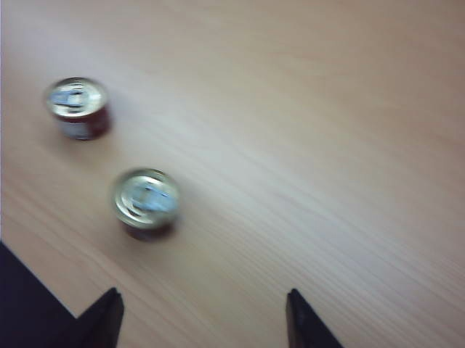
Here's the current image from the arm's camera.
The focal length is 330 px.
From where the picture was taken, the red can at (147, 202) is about 26 centimeters away.
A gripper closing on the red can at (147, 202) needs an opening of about 5 centimeters.
